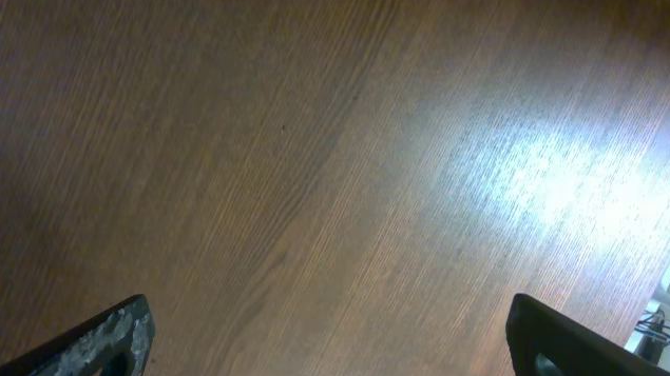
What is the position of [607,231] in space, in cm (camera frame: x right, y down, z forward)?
(27.9, 4.4, 34.9)

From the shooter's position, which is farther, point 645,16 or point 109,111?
point 645,16

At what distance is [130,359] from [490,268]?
0.328 meters

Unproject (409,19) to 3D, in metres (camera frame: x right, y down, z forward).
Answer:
(0.066, -0.148, 0.299)

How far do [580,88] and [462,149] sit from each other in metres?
0.131

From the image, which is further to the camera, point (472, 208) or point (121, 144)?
point (472, 208)

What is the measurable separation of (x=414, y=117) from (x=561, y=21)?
0.548 ft

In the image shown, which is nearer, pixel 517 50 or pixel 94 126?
pixel 94 126

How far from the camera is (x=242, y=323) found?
1.023 ft

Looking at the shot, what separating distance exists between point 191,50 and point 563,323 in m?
0.302

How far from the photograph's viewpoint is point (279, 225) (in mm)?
306

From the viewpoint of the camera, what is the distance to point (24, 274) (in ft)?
0.930

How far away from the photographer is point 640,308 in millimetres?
365

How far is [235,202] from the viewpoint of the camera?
0.979ft

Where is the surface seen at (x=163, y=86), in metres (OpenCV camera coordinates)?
(-0.142, -0.084, 0.280)

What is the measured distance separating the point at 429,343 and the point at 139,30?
38.4 cm

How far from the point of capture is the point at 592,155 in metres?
0.337

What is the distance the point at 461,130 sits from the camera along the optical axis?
0.317 m

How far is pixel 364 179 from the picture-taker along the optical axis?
31.0cm

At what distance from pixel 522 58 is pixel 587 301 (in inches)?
10.18

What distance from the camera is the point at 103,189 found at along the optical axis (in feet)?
0.930
